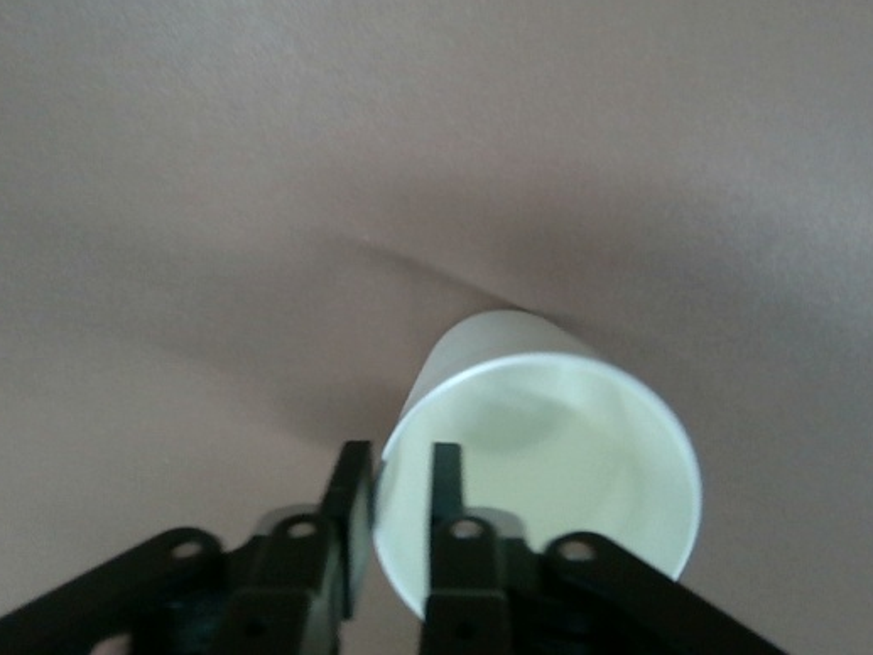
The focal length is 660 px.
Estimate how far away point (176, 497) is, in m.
0.244
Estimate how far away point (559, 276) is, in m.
0.227
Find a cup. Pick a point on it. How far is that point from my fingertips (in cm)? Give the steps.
Where the fingertips would meet: pixel (399, 504), depth ≈ 16.4 cm
Cup: pixel (554, 438), depth ≈ 23.5 cm
Forward = object depth - fingertip depth = 23.5 - 16.4 = 7.1 cm
Right of the fingertips ≈ 5.1 cm
Down from the fingertips ≈ 0.3 cm
Straight-line distance = √(forward² + right² + down²) = √(7.1² + 5.1² + 0.3²) = 8.7 cm
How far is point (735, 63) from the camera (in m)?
0.213
